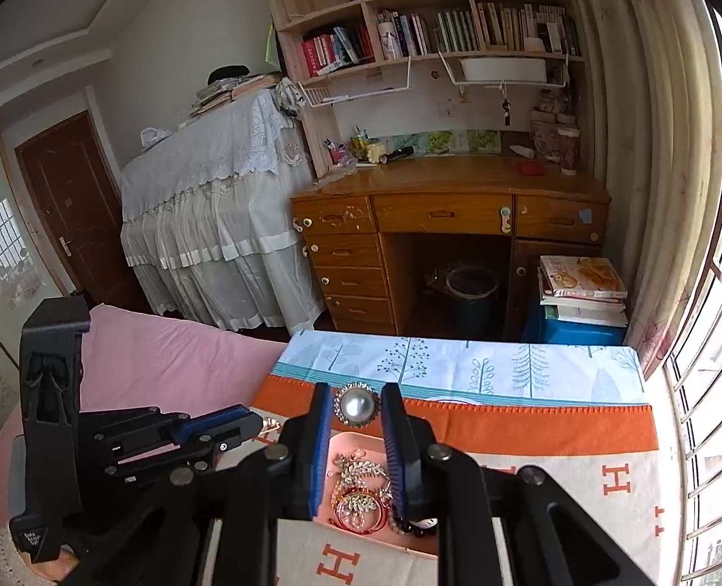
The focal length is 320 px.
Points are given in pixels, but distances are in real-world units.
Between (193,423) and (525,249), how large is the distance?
107.4 centimetres

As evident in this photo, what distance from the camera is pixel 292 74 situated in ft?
3.518

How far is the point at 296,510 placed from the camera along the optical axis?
0.063 metres

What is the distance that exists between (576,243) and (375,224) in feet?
2.415

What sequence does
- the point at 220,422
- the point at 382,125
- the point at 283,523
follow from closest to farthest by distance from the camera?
the point at 220,422 < the point at 283,523 < the point at 382,125

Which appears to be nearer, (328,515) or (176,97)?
(328,515)

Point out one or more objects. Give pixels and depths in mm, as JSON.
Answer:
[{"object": "round pearl brooch", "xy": [357, 406], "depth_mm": 119}]

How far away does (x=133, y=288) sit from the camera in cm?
269.0

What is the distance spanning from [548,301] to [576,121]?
2.779ft

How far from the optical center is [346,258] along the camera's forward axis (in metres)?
1.299

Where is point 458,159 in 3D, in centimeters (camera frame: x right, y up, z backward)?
(42.3, 58.6, -122.6)

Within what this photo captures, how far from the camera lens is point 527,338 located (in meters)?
1.010

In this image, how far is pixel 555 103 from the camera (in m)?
0.932

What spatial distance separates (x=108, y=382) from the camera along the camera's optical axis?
0.831 meters

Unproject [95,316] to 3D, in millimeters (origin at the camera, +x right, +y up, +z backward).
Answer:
(-1508, -109, -1299)

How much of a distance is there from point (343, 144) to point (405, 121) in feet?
1.104

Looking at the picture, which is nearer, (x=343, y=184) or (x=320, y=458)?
(x=320, y=458)

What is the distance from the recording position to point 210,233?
1.352m
